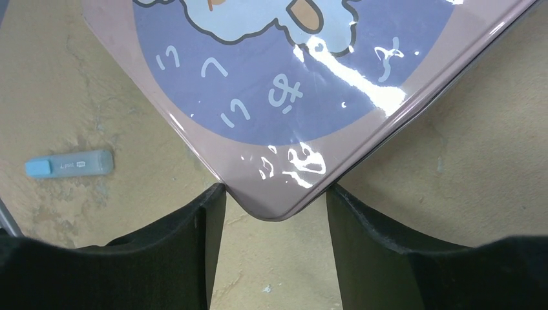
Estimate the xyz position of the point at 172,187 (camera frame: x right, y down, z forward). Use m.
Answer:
(-0.092, 0.024, 0.243)

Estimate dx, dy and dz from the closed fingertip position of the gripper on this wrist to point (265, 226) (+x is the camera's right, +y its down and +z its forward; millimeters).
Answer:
(-9, 35, 62)

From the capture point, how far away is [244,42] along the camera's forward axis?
0.437 feet

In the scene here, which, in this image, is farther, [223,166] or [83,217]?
[83,217]

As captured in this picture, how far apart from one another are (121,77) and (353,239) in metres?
0.252

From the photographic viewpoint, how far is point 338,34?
0.117 metres

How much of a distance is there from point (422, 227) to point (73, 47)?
0.345 meters

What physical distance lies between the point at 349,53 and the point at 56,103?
0.319 metres

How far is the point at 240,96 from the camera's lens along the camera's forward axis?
0.136m

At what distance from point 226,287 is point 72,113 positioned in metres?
0.233

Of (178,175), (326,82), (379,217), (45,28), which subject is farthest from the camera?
(45,28)

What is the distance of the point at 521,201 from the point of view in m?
0.150

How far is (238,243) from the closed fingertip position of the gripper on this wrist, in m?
0.094

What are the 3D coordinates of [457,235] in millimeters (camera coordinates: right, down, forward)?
(105, 45, 164)

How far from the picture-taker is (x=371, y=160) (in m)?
0.178

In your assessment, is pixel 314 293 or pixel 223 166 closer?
pixel 223 166

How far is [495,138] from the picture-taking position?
152 mm

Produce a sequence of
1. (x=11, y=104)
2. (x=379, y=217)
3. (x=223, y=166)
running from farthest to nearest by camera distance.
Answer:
(x=11, y=104)
(x=223, y=166)
(x=379, y=217)

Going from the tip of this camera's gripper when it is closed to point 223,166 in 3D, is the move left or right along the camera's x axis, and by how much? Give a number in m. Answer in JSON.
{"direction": "left", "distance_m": 0.027}

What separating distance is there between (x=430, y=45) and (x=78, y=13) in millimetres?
314

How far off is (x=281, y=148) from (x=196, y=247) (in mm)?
58

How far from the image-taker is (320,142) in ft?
0.404

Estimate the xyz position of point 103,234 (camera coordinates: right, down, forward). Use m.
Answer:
(-0.181, 0.077, 0.285)

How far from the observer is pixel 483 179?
0.156 metres

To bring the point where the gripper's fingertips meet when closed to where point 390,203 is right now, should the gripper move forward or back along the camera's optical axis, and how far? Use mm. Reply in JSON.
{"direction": "forward", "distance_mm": 27}

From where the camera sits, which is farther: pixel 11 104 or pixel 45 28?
pixel 11 104

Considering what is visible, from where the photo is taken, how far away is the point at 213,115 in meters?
0.143
